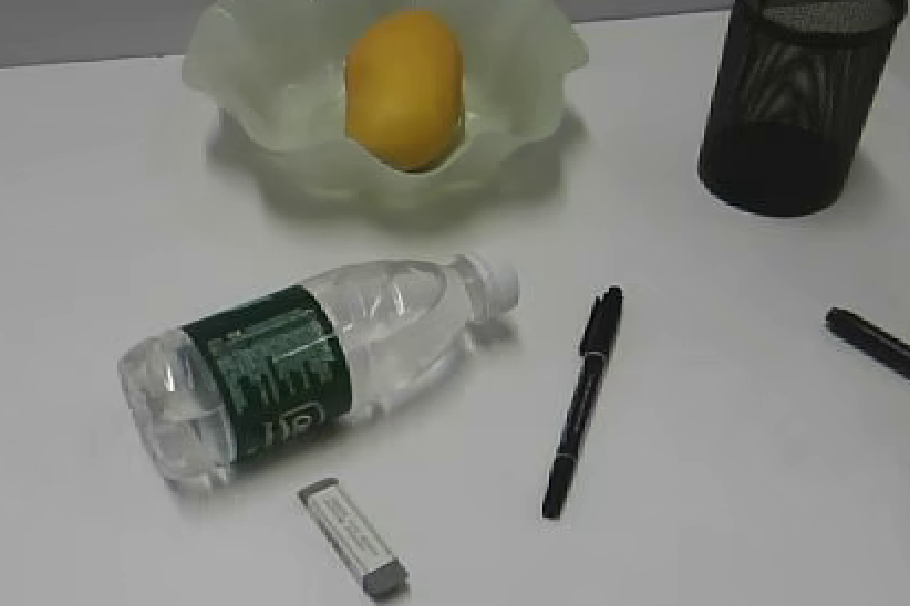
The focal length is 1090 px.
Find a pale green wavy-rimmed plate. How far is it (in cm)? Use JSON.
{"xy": [275, 67], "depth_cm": 62.3}
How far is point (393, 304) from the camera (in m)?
0.452
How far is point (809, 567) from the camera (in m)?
0.426
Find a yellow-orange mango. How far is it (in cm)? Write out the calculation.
Pixel: (401, 91)
Endpoints: (346, 90), (461, 90)
Apparent span = 461 − 346 = 115 px
Real span ≈ 6.0 cm
Depth = focal length × real span / apparent span = 1090 × 6.0 / 115 = 56.9 cm
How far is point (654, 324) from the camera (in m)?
0.519
